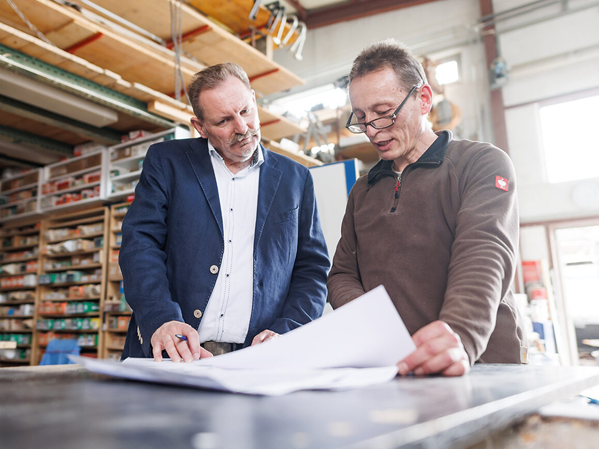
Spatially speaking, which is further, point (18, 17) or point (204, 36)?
point (204, 36)

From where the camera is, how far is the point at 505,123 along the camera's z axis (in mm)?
6693

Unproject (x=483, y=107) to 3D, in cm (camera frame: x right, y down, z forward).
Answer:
(247, -157, 677)

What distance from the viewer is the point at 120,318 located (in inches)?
168

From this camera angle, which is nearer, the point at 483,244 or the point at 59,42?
the point at 483,244

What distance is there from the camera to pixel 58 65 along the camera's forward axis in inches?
135

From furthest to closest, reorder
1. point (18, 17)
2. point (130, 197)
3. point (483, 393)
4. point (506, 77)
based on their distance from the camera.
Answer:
point (506, 77)
point (130, 197)
point (18, 17)
point (483, 393)

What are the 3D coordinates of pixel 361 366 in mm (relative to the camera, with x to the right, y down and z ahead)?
(90, 206, 738)

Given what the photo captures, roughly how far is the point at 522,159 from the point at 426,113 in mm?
5917

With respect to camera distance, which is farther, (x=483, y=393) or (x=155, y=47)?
(x=155, y=47)

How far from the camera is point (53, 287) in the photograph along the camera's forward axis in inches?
198

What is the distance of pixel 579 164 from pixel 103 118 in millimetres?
5572

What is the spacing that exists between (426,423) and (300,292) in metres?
1.18

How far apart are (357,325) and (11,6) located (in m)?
3.69

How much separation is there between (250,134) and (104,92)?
2.64 m

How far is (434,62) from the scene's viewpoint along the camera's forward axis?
236 inches

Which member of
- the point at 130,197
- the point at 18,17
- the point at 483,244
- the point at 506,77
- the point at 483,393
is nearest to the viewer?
the point at 483,393

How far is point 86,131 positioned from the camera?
14.2 ft

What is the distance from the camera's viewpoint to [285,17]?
520 centimetres

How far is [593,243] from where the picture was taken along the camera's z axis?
20.9ft

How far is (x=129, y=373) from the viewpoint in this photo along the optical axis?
67 centimetres

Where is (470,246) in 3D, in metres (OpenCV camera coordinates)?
(0.32, 0.04, 0.94)

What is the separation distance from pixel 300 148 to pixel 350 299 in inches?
184
